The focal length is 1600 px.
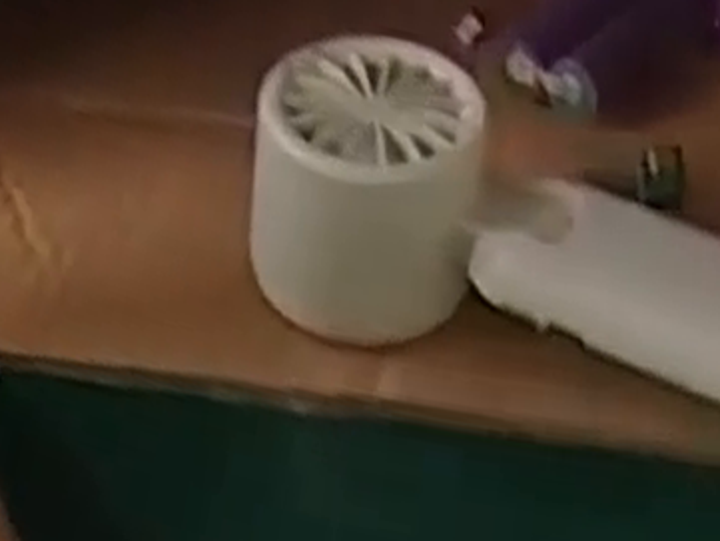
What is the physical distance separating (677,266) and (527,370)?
43 mm

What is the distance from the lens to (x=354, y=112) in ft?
1.224

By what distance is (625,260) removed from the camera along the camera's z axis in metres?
0.362

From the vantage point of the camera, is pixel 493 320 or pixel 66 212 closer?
pixel 493 320

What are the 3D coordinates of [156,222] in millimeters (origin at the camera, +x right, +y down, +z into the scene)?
(-53, -13, 420)

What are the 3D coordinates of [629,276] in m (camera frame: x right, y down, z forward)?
(0.060, 0.001, 0.354)

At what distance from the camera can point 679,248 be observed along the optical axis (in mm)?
364

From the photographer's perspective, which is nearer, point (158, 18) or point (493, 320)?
point (493, 320)

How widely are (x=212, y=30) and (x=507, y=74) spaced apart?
11.3cm

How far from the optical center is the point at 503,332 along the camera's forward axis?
373 mm

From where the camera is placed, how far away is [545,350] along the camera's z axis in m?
0.368

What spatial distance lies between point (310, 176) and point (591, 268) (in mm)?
95

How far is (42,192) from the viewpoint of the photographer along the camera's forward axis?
0.445 m

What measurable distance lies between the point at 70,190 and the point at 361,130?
108mm

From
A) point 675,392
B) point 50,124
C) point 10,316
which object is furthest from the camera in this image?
point 50,124

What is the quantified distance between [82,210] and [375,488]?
0.114m

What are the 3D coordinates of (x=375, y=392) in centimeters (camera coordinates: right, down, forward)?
(0.4, 2.9, 38.4)

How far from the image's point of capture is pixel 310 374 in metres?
0.389

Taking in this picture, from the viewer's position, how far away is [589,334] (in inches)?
14.15

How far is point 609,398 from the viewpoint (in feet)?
1.209

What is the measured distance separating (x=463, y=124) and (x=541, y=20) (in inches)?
7.71

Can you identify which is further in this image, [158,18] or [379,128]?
[158,18]

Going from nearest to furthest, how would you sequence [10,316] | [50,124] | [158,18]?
[10,316] → [50,124] → [158,18]
